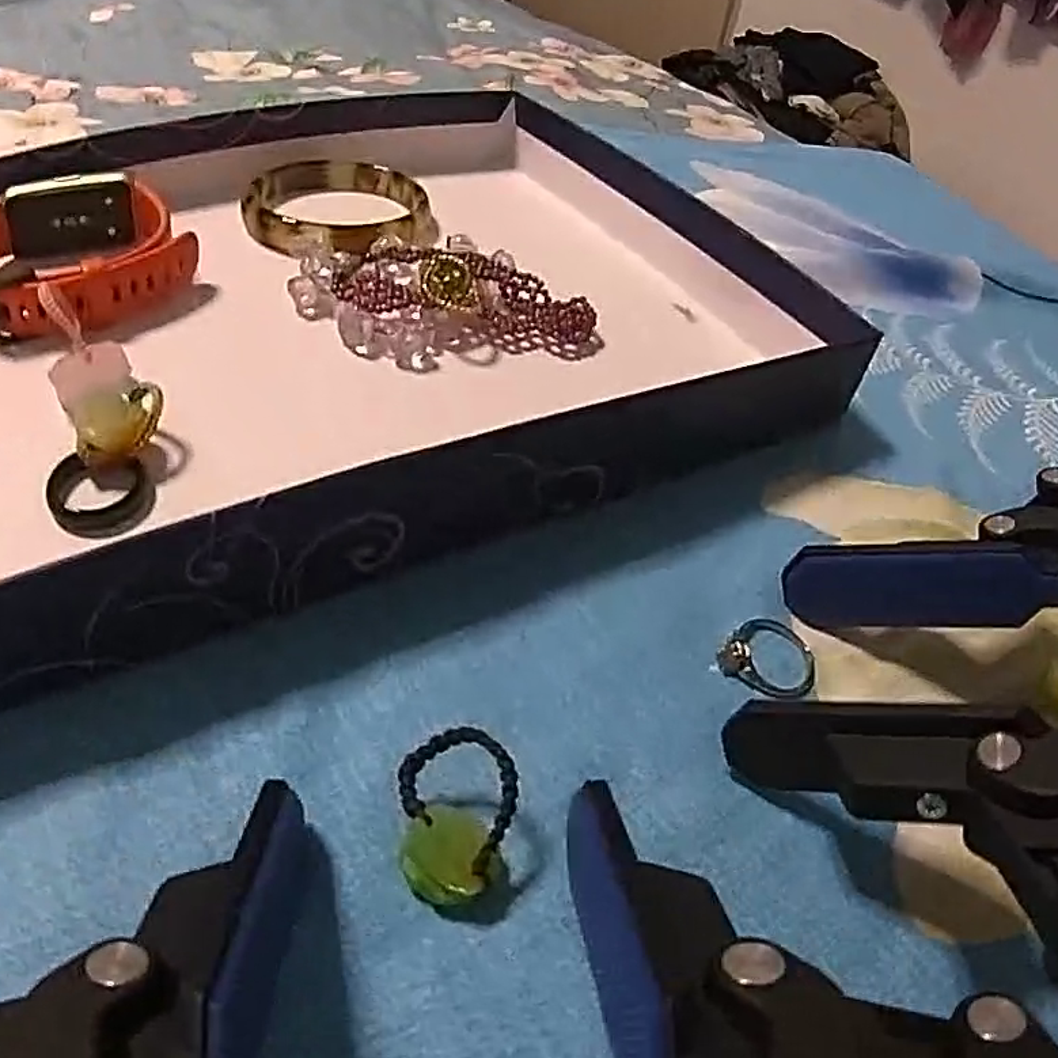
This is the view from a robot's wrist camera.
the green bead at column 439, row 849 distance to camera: 12.3 centimeters
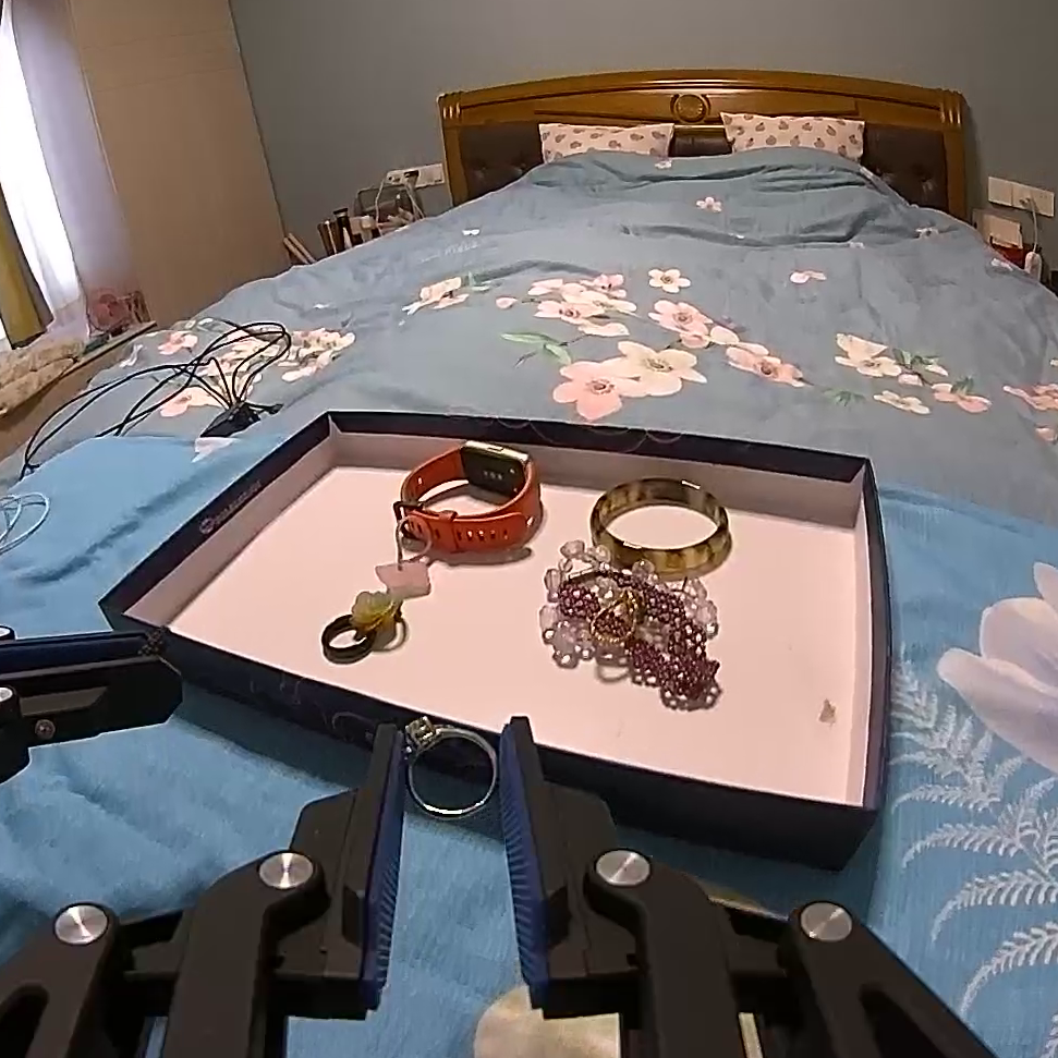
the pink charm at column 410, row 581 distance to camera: 28.4 centimeters
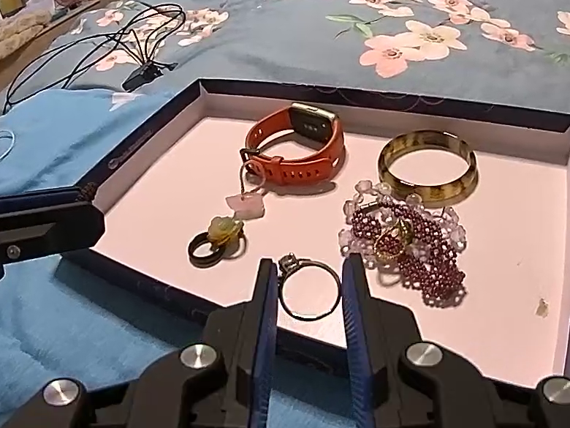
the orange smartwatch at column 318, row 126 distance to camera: 31.0 centimeters
